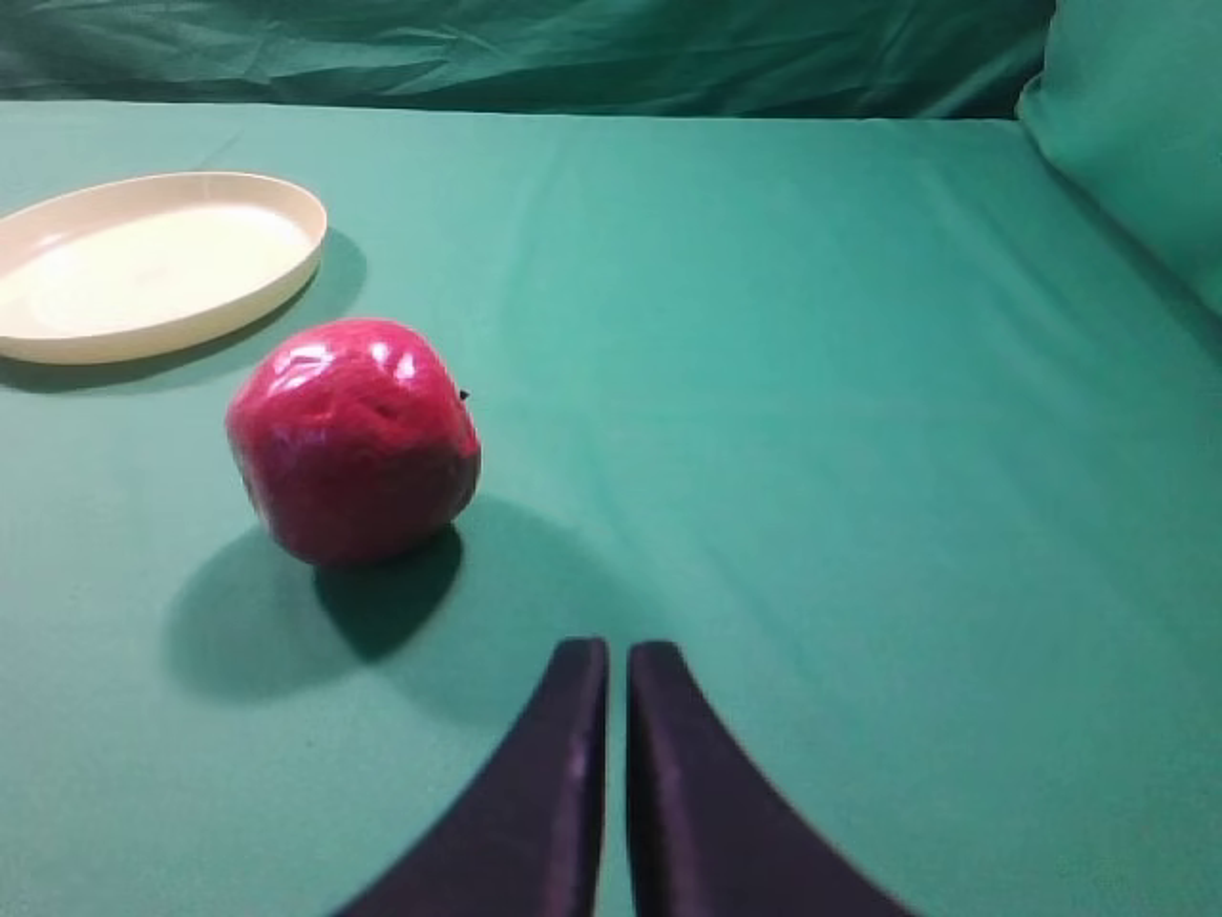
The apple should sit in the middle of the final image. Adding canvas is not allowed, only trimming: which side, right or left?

Right

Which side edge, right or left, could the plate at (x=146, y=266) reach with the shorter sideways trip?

Left

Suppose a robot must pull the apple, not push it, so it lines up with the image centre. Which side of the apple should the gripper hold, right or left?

Right

